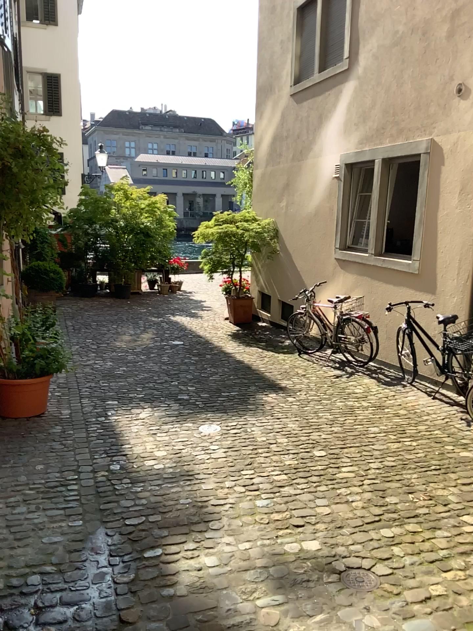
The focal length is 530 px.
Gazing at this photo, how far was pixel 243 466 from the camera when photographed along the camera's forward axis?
12.4 ft

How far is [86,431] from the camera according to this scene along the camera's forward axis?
4328 mm

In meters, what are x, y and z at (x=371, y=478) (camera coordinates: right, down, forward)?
(0.93, 1.13, 3.61)

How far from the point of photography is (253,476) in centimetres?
363

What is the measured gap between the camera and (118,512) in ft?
10.1

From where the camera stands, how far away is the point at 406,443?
4238 mm

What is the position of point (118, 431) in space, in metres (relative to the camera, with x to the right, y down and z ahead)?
(-0.99, 0.98, 4.35)

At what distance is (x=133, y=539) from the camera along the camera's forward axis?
2.82 m

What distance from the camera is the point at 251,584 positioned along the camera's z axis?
2.49m

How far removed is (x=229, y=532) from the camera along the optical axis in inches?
115

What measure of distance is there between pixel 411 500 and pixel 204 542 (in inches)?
53.7

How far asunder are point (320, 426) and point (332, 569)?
202 centimetres

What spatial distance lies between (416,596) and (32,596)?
1.74 meters

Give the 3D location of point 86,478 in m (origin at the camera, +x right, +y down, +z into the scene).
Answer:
(-1.01, 1.10, 3.51)

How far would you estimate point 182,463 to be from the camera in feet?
12.5
